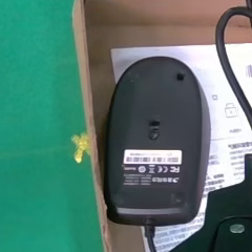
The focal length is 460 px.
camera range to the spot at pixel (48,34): 306 millimetres.
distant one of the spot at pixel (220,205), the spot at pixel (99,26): The spot at pixel (99,26).
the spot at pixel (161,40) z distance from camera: 316 millimetres.
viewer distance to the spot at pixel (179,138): 278 millimetres.
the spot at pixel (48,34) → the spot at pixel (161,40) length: 69 millimetres.
